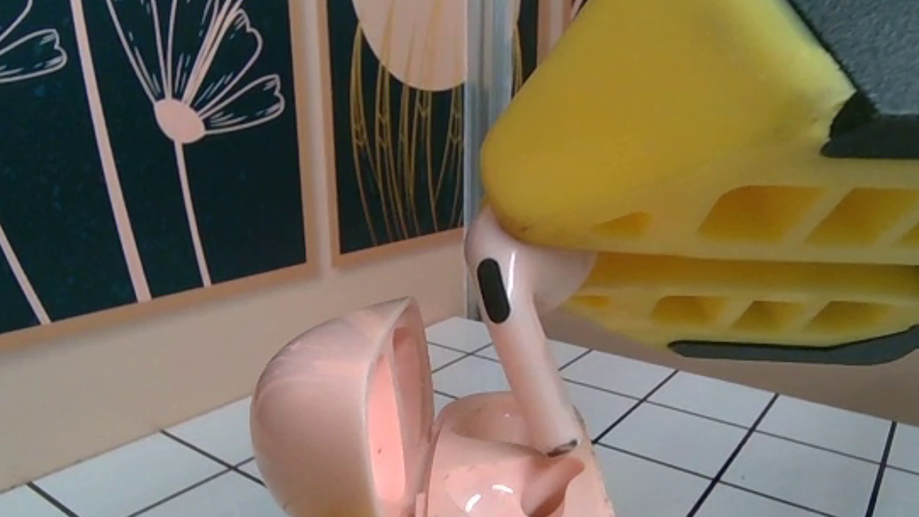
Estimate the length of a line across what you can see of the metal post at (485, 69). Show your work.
True size ~ 5.3 cm
Edges: (468, 69), (512, 70)
Size in pixels = sqrt((512 - 468)**2 + (70 - 69)**2) = 44 px
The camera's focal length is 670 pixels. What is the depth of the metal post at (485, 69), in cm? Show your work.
Depth = focal length * true size / size in pixels = 670 * 5.3 / 44 = 80.7 cm
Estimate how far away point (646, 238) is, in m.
0.078
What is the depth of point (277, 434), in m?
0.067
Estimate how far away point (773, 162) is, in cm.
6.5
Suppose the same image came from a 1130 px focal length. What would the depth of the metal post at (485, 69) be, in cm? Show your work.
Depth = focal length * true size / size in pixels = 1130 * 5.3 / 44 = 136.1 cm
